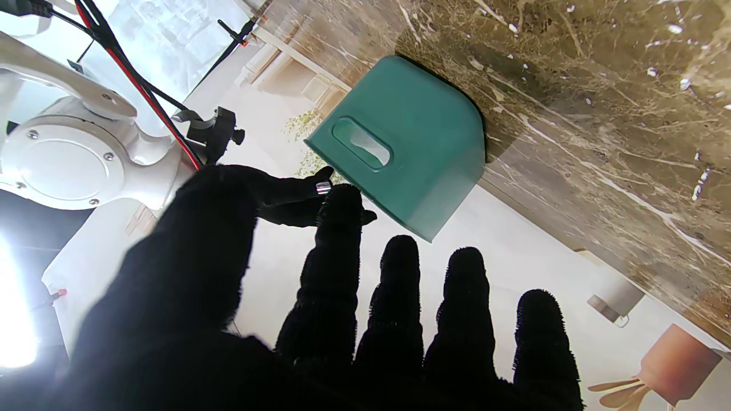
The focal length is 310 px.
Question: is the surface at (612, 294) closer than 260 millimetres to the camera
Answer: No

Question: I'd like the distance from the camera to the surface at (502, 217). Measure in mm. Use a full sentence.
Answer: From where the picture was taken, the surface at (502, 217) is about 622 millimetres away.

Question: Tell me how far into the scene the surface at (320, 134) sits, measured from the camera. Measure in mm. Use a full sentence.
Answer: The camera sees the surface at (320, 134) at a depth of 347 millimetres.

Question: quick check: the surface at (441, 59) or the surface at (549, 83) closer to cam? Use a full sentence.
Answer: Looking at the surface at (441, 59) and the surface at (549, 83), the camera sits closer to the surface at (549, 83).

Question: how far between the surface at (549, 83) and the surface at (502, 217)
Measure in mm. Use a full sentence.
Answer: distance from the surface at (549, 83) to the surface at (502, 217) is roughly 444 millimetres

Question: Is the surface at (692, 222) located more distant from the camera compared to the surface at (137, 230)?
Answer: No

